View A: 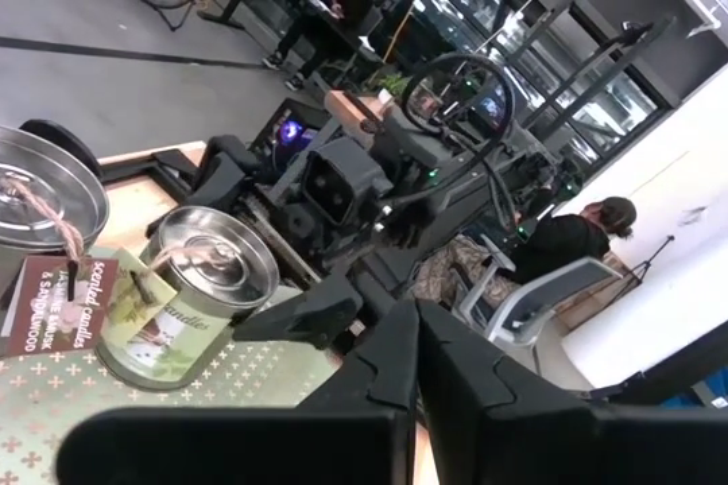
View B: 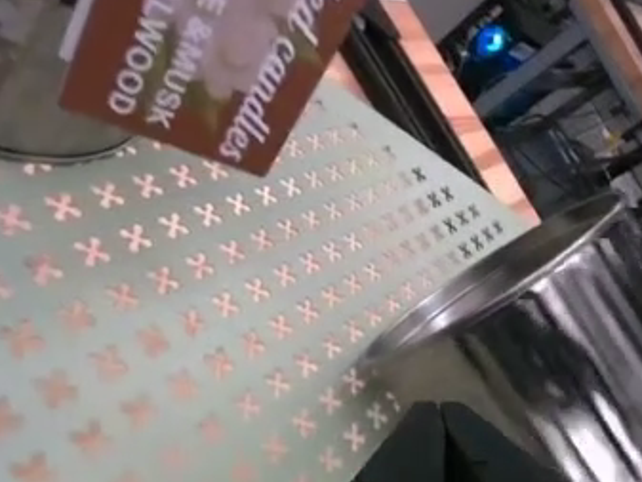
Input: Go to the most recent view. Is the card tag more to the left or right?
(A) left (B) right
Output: A
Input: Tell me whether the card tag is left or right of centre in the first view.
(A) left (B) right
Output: A
